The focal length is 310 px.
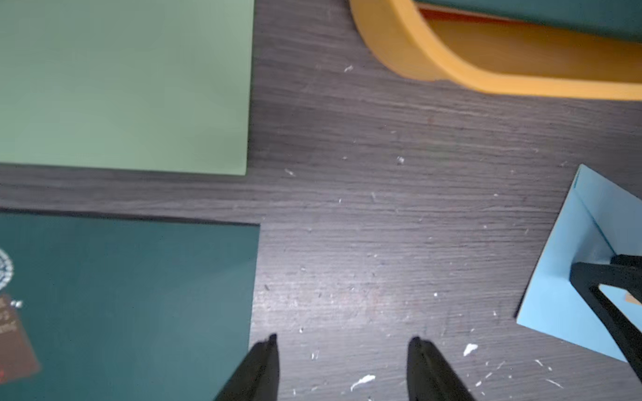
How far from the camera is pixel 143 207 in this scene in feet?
0.477

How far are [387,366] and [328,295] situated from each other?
0.202ft

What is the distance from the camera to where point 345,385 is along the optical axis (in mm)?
190

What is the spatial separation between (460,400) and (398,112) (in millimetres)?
127

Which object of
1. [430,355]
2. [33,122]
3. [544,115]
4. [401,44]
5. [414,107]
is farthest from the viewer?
[544,115]

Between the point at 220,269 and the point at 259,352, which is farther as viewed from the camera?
the point at 220,269

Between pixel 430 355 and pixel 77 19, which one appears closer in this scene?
pixel 430 355

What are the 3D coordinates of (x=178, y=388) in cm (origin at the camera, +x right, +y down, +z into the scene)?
(-7.1, 8.8, 16.6)

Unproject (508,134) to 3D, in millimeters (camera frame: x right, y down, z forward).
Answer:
(113, -37, 182)

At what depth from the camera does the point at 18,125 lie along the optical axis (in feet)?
0.418

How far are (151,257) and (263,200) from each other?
5.5cm

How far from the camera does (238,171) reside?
14.9 cm

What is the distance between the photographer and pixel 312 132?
15.5 centimetres

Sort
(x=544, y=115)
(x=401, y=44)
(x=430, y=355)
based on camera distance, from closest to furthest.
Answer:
(x=430, y=355), (x=401, y=44), (x=544, y=115)

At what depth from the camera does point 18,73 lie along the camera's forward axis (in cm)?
12.4

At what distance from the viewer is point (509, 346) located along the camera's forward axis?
0.215 meters

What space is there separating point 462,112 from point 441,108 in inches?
0.56

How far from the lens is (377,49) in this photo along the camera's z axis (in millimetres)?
138

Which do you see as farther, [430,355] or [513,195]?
[513,195]

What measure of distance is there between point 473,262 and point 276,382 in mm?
144

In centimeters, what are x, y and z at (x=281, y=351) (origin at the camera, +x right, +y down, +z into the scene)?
(-2.1, 7.7, 17.6)

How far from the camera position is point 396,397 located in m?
0.201

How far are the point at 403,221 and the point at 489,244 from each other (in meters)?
0.063
